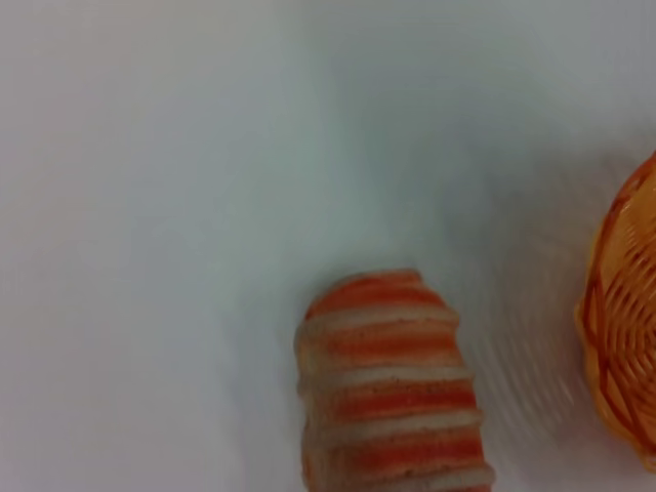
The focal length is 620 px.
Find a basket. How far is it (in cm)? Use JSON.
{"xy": [616, 312], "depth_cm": 25.4}
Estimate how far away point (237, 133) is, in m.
0.26
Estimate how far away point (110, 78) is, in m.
0.26
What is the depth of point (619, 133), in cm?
30.8
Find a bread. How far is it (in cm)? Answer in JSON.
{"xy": [393, 425], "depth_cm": 19.7}
